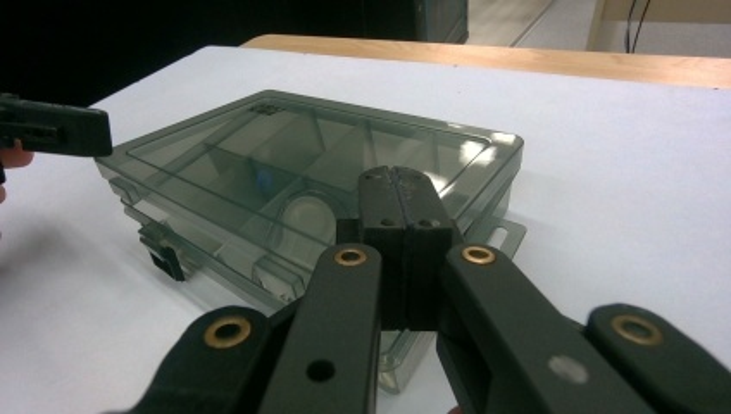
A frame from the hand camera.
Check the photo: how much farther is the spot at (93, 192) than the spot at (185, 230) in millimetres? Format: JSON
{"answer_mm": 112}
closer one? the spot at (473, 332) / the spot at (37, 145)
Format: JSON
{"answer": "spot at (473, 332)"}
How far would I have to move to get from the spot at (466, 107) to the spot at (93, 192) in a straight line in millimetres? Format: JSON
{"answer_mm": 320}
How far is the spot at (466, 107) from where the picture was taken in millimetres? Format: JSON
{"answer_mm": 308}
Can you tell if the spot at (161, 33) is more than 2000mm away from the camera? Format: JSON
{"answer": false}
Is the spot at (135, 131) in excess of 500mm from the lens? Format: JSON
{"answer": false}
